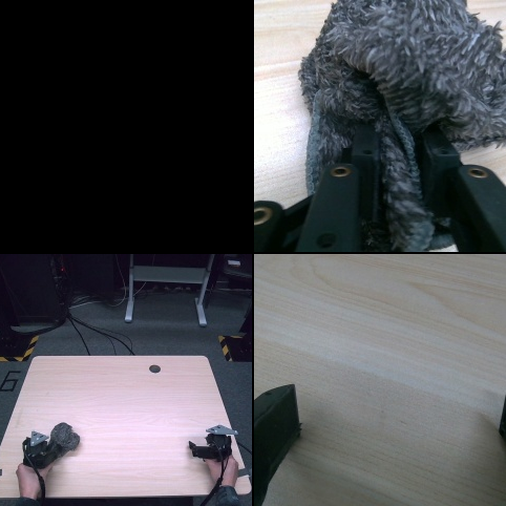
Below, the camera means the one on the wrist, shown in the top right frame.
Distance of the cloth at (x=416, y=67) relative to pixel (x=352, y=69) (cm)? 3 centimetres
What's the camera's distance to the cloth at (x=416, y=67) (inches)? 3 inches
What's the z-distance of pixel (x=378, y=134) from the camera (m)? 0.09 metres
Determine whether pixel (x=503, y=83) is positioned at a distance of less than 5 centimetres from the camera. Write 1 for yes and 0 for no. 0
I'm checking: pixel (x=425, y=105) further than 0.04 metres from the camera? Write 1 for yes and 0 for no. 1
